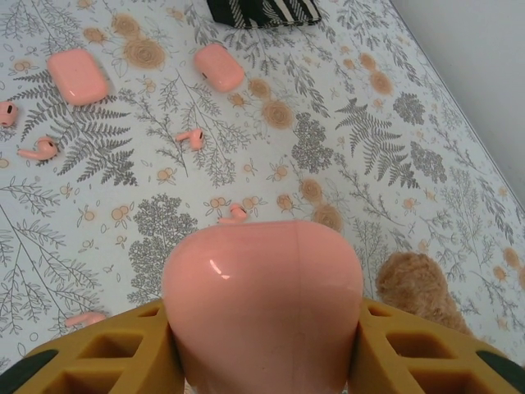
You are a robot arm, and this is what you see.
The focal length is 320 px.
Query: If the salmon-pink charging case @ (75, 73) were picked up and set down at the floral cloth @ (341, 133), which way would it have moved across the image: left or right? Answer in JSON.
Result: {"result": "right"}
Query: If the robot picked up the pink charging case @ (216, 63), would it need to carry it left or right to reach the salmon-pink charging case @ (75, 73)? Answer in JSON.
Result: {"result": "left"}
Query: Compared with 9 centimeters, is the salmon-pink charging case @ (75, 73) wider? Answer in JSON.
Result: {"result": false}
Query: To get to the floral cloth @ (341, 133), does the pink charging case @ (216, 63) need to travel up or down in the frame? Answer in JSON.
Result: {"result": "down"}
